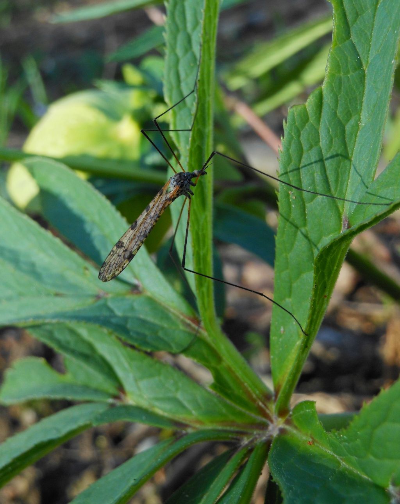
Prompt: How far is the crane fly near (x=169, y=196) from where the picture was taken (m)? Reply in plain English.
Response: Maybe 0.137 m.

